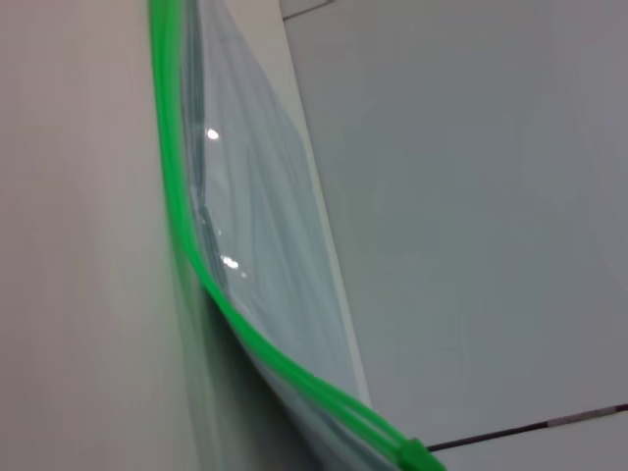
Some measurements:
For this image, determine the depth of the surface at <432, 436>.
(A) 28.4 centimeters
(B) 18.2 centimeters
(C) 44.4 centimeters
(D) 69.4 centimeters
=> (C) 44.4 centimeters
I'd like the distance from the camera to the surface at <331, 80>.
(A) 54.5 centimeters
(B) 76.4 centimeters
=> (A) 54.5 centimeters
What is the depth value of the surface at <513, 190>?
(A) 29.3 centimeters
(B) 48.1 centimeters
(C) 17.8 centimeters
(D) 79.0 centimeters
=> (B) 48.1 centimeters
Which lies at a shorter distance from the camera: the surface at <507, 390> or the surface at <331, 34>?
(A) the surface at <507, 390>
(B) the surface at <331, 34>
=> (A) the surface at <507, 390>
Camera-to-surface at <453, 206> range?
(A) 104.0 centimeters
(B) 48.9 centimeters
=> (B) 48.9 centimeters
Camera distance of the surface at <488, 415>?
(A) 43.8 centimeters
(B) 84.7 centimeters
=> (A) 43.8 centimeters
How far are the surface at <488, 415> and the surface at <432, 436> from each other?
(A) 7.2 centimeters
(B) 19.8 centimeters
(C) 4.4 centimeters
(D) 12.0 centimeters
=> (C) 4.4 centimeters
